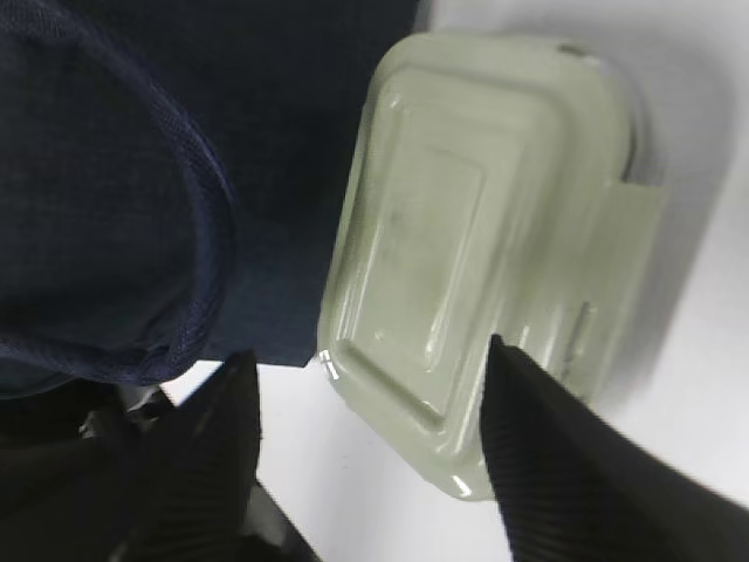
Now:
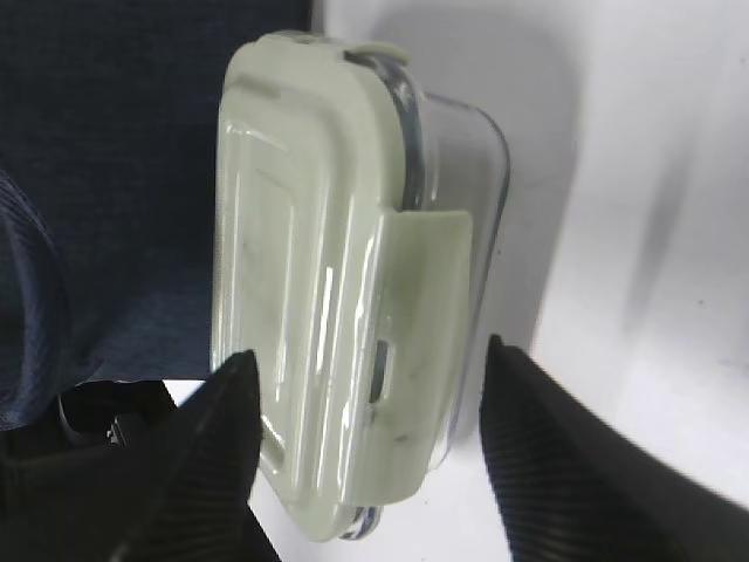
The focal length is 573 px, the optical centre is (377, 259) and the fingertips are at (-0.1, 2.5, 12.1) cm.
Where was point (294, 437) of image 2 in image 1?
[461, 399]
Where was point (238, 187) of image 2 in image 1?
[394, 162]
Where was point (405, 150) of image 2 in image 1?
[630, 129]
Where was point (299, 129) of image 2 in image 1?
[503, 107]
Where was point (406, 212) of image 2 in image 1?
[627, 183]
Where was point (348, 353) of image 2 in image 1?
[547, 314]
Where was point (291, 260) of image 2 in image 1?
[474, 229]
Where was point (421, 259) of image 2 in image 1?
[628, 227]
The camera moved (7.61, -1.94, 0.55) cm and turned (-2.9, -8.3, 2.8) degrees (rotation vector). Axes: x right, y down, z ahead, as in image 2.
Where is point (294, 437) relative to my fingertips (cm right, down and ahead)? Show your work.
In image 1: (461, 399)
Lens distortion: small
With the camera's turn undone = (461, 399) rotated by (2.9, 8.3, -2.8) degrees = (553, 366)
Parallax in x = 553 − 294 = 259 px
Pixels from centre = 553 − 377 = 176 px
Depth = (focal length × move right − pixels from centre × move ahead) ÷ parallax = (573 × 7.61 − 176 × 0.55) ÷ 259 = (4360.53 − 96.8) ÷ 259 = 4263.73 ÷ 259 = 16.5 cm
Right of the camera = (x − centre x) × depth ÷ focal length = (294 − 377) × 16.5 ÷ 573 = -2.4 cm
Down from the camera = (y − centre y) × depth ÷ focal length = (437 − 259) × 16.5 ÷ 573 = 5.1 cm
From the fingertips = (right, down, depth) − fingertips = (-2.4, 5.1, 16.5) − (-0.1, 2.5, 12.1) = (-2.3, 2.6, 4.4) cm
Is that point where the fingertips would close? no
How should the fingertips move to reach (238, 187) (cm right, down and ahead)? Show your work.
In image 1: (394, 162)
Lens distortion: small
With the camera's turn undone = (394, 162) rotated by (2.9, 8.3, -2.8) degrees = (473, 127)
Parallax in x = 473 − 238 = 235 px
Pixels from centre = 473 − 377 = 96 px
Depth = (focal length × move right − pixels from centre × move ahead) ÷ parallax = (573 × 7.61 − 96 × 0.55) ÷ 235 = (4360.53 − 52.8) ÷ 235 = 4307.73 ÷ 235 = 18.3 cm
Right of the camera = (x − centre x) × depth ÷ focal length = (238 − 377) × 18.3 ÷ 573 = -4.4 cm
Down from the camera = (y − centre y) × depth ÷ focal length = (187 − 259) × 18.3 ÷ 573 = -2.3 cm
From the fingertips = (right, down, depth) − fingertips = (-4.4, -2.3, 18.3) − (-0.1, 2.5, 12.1) = (-4.3, -4.8, 6.2) cm
Is that point where the fingertips would close? no
